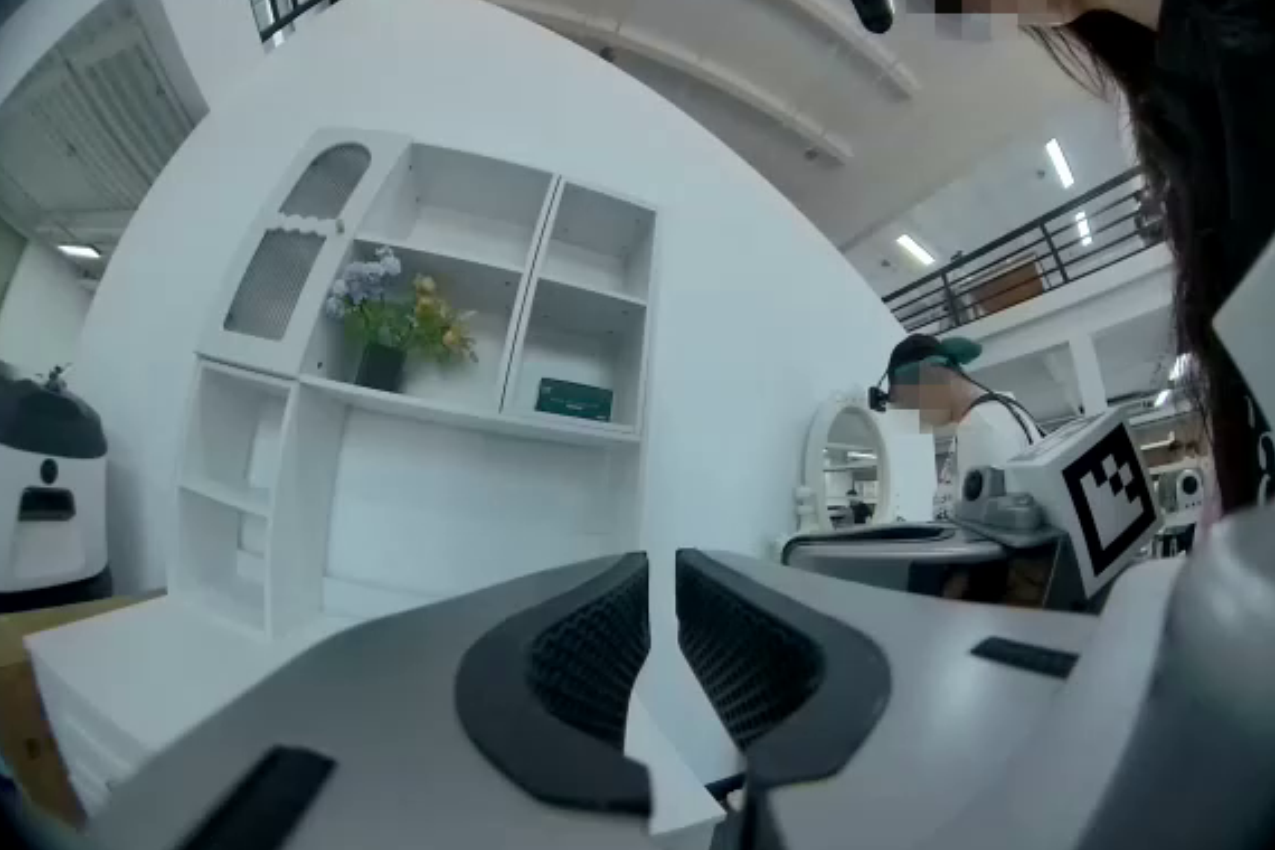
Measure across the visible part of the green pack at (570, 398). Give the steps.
Physical span ≈ 15.6 cm
Endpoints: (538, 394), (611, 405)
Apparent span = sqrt((611 - 538)^2 + (405 - 394)^2) = 74 px
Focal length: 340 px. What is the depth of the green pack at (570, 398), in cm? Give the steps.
Distance = focal length * physical span / apparent span = 340 * 15.6 / 74 = 71.7 cm
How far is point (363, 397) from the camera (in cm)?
53.1
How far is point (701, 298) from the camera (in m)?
1.174
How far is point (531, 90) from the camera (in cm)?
111.8
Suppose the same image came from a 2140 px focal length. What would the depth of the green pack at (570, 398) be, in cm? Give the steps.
Distance = focal length * physical span / apparent span = 2140 * 15.6 / 74 = 451.1 cm
